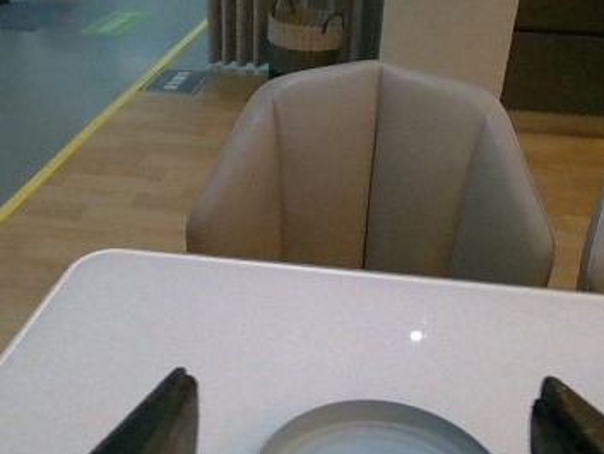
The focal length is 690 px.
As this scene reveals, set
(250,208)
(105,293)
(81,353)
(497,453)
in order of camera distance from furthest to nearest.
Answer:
1. (250,208)
2. (105,293)
3. (81,353)
4. (497,453)

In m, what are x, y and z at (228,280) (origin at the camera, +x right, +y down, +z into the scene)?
(-0.087, 0.063, 0.804)

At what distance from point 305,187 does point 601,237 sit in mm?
387

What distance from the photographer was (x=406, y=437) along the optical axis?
567 mm

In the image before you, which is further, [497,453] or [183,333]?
[183,333]

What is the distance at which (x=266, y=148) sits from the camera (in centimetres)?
91.2

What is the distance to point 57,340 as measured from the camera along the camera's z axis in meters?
0.688

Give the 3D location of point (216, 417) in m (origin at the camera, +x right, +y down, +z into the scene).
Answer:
(-0.075, 0.166, 0.590)

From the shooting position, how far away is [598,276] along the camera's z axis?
834 millimetres

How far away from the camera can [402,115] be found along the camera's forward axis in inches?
37.04

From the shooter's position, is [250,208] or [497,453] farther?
[250,208]

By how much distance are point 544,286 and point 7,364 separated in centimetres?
64.3

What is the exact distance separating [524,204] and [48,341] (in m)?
0.590

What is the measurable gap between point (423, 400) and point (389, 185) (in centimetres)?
40.2

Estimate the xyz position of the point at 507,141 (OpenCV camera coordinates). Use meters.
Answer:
(0.270, -0.112, 0.903)

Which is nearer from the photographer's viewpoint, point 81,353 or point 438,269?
point 81,353

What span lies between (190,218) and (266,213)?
0.104 meters

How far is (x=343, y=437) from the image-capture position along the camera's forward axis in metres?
0.565

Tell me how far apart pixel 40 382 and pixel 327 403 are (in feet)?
0.909

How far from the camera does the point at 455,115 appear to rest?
0.923 metres

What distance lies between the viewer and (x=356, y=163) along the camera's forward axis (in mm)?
953

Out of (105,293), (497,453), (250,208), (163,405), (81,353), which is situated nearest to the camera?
(163,405)

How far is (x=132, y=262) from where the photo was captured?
826 millimetres
